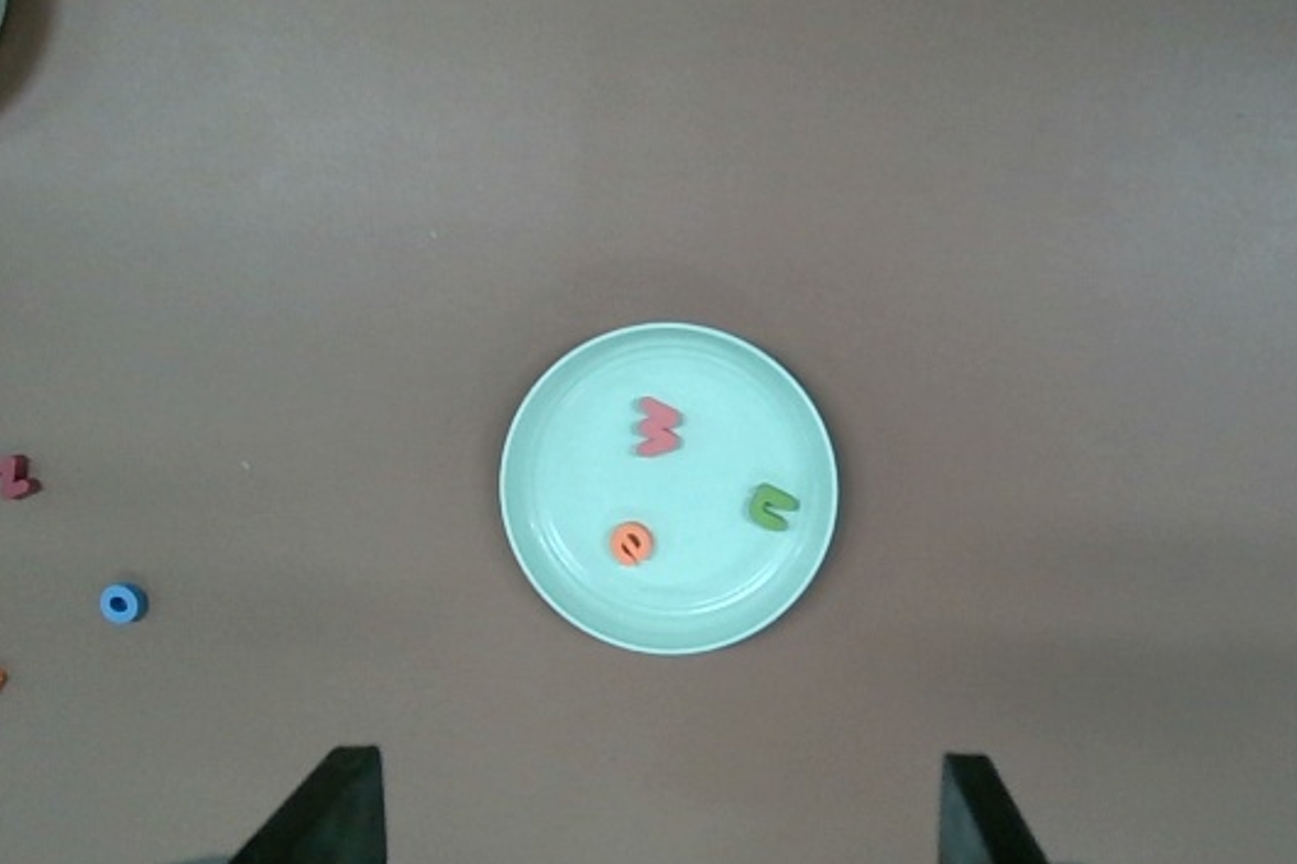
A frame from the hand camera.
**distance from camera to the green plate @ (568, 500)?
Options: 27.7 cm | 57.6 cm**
57.6 cm

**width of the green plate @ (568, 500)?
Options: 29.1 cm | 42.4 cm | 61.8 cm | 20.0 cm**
20.0 cm

